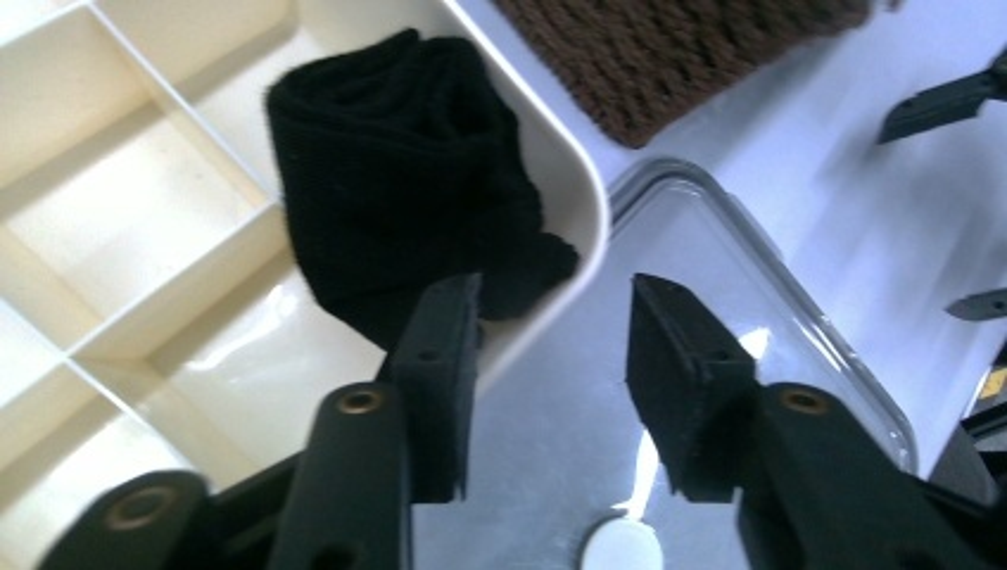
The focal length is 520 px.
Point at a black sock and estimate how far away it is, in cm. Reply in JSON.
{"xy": [404, 203], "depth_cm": 11.2}
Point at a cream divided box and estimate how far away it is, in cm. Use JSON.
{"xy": [155, 203], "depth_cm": 16.2}
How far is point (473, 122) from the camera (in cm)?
11.8
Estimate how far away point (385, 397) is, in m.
0.070
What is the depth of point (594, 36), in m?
0.191
